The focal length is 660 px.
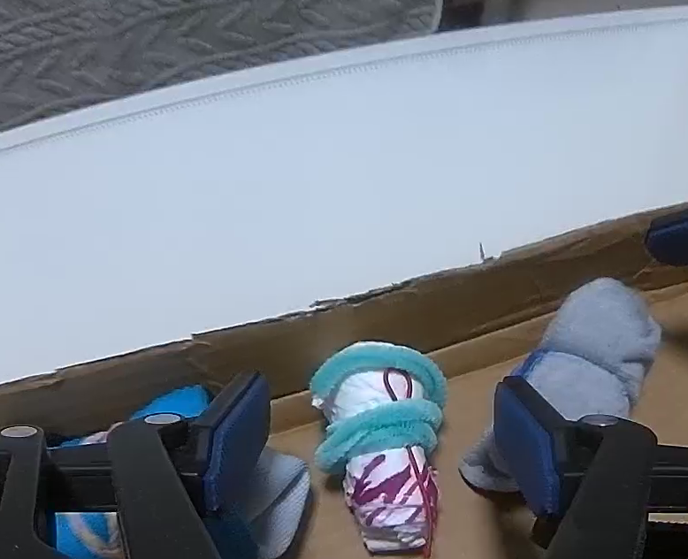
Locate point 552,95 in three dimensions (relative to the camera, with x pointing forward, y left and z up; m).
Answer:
(0.323, -0.108, 0.095)

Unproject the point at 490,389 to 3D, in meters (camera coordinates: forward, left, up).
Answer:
(0.211, -0.047, -0.036)

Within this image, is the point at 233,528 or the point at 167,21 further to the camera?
the point at 167,21

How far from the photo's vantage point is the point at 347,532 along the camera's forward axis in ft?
0.609

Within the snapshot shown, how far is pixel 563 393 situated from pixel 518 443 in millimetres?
52

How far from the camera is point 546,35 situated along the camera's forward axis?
361 millimetres

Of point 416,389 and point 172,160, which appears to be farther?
point 172,160

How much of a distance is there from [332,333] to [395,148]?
136 millimetres

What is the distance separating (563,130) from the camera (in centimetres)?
30.5

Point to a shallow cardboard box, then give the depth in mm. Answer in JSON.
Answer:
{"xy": [406, 290], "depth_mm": 190}

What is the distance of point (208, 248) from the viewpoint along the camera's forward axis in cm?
26.7

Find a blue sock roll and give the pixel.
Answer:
(173,402)

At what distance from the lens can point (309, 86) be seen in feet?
1.100

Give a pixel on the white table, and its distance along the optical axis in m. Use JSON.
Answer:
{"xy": [211, 206], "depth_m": 0.283}

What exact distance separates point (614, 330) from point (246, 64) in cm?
97.3

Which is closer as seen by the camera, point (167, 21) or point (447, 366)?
point (447, 366)

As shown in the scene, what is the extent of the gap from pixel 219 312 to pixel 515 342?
0.355 feet

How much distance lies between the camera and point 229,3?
94.3 cm

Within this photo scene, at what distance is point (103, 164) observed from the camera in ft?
1.001

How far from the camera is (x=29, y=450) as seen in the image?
0.309 feet
